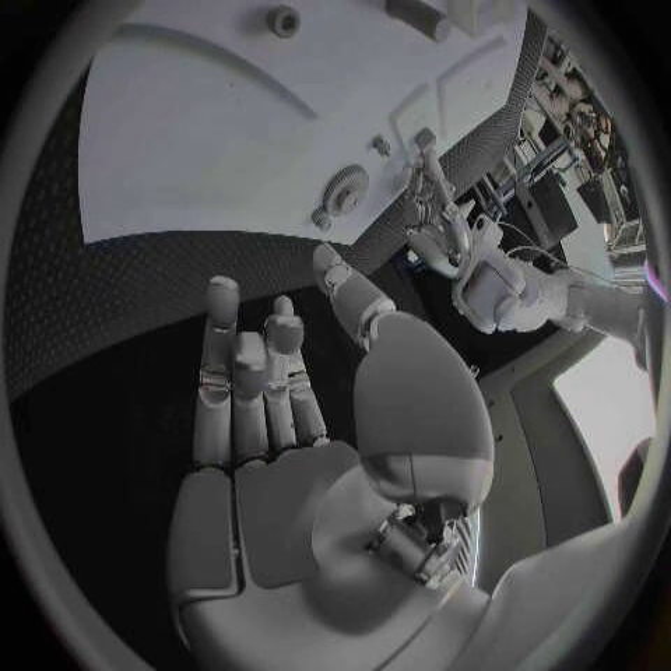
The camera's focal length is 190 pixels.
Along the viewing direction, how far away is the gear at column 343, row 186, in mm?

179

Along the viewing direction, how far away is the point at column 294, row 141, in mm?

115

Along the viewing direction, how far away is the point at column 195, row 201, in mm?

105

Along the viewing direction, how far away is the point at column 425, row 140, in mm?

159

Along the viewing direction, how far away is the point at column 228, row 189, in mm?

117

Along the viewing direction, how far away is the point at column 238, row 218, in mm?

148

